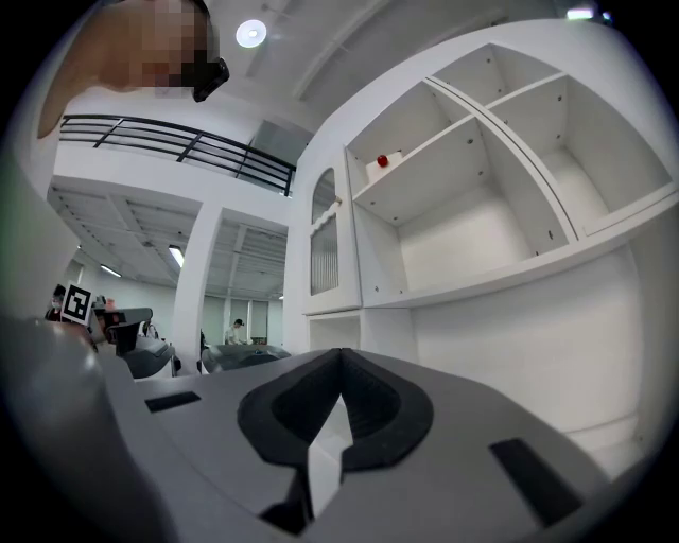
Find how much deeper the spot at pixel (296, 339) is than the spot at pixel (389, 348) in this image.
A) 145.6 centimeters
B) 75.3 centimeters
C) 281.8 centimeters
B)

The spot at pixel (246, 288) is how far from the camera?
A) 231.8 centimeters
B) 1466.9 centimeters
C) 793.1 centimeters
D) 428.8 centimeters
D)

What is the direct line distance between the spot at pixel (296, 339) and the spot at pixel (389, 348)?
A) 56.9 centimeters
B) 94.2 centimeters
B)

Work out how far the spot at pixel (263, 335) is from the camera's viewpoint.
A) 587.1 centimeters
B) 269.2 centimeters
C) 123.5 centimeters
A)

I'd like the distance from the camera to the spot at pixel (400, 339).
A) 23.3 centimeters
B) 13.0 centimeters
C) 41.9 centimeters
C)

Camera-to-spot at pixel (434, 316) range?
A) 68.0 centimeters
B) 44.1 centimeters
B)

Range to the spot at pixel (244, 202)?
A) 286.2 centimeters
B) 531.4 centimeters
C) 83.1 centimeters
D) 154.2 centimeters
D)

